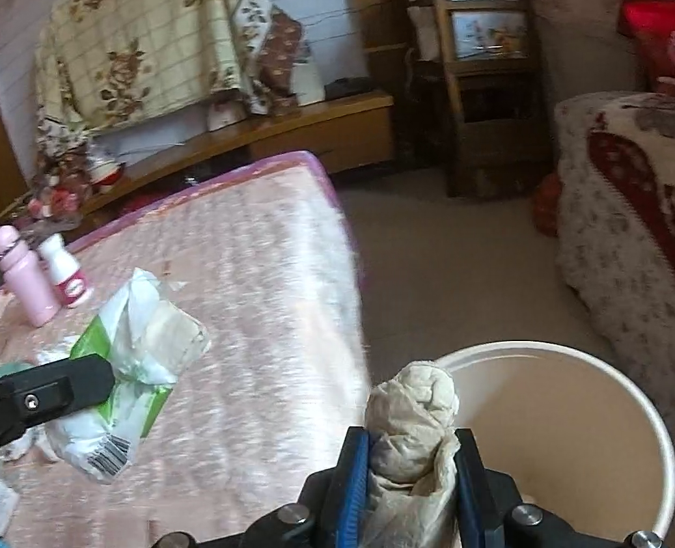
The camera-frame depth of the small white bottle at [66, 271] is 49.6 cm.
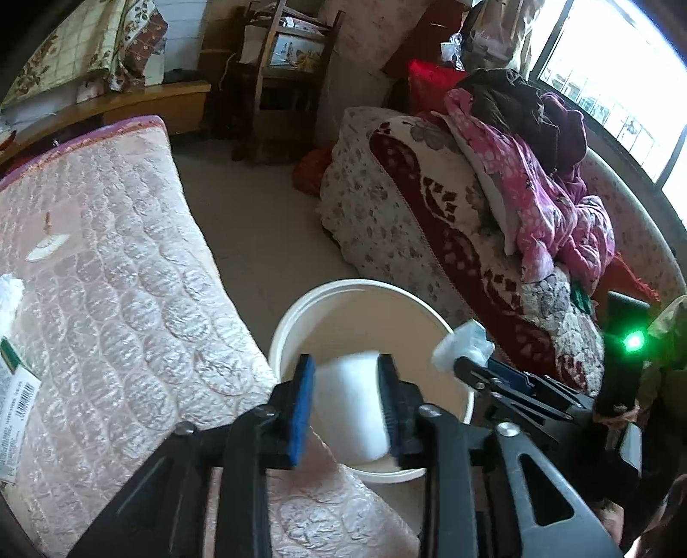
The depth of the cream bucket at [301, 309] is 31.5 cm.
